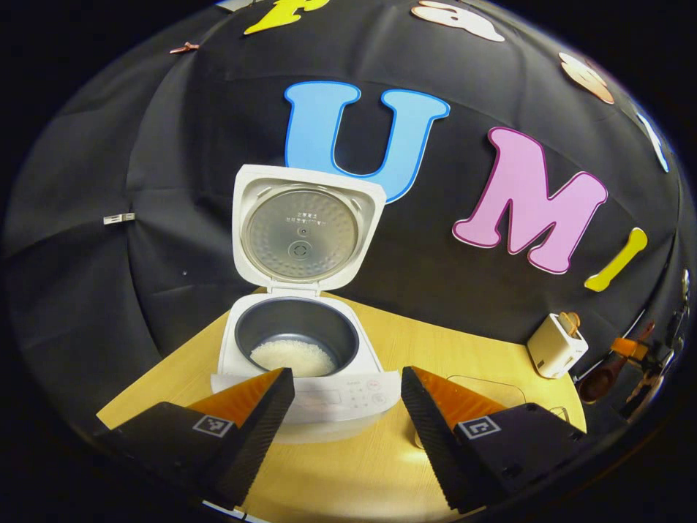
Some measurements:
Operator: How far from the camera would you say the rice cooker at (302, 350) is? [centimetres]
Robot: 43.5 centimetres
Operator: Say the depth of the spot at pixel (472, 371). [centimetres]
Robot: 51.1 centimetres
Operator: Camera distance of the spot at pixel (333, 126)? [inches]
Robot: 15.6 inches
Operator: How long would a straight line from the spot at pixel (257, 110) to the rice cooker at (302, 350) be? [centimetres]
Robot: 60.9 centimetres
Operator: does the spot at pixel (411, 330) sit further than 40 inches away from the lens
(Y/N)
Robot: N
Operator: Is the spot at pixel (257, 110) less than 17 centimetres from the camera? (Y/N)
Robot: N
